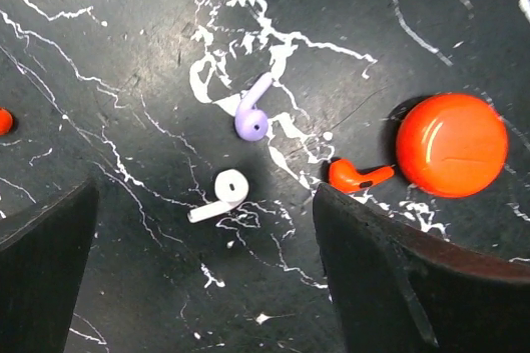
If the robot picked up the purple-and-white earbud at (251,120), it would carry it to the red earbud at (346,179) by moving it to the right in the frame.
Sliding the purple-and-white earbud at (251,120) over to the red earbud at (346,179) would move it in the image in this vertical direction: down.
